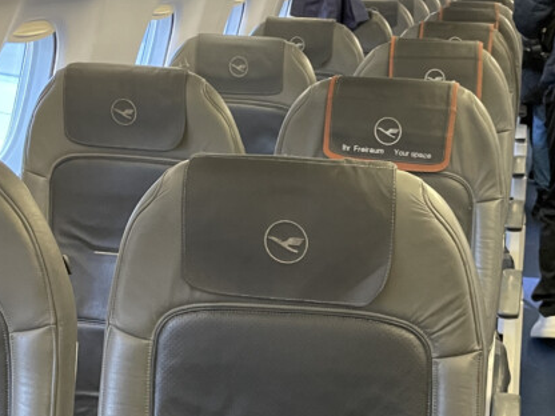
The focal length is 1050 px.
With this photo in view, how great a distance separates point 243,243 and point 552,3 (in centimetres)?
338

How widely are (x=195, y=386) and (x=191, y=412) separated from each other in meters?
0.05

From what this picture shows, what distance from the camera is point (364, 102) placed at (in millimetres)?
2985

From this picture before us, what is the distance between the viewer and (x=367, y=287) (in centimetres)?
165

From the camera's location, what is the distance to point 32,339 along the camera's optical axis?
70.9 inches

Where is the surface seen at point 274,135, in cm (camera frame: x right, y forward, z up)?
(-1, 429, 29)

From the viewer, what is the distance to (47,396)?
5.92 ft

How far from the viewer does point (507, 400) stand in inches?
92.8

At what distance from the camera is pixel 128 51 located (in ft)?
19.3

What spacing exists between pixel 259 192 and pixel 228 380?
310 millimetres

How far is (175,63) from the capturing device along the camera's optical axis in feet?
13.9

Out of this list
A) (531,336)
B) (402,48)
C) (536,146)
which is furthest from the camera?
(536,146)

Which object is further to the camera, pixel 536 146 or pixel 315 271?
pixel 536 146

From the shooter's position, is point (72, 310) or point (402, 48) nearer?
point (72, 310)

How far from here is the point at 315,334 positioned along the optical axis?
65.9 inches

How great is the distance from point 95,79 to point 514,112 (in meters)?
1.96

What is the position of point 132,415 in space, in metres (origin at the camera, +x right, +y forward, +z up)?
(-0.24, 1.73, -0.34)

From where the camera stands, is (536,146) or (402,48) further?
(536,146)

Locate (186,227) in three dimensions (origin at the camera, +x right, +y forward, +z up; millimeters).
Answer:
(-146, 1708, -33)

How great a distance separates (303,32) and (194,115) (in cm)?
243

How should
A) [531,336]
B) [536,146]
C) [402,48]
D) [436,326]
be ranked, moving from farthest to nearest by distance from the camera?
[536,146] > [531,336] > [402,48] > [436,326]

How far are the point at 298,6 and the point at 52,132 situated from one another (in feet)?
15.0

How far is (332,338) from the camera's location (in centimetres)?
167
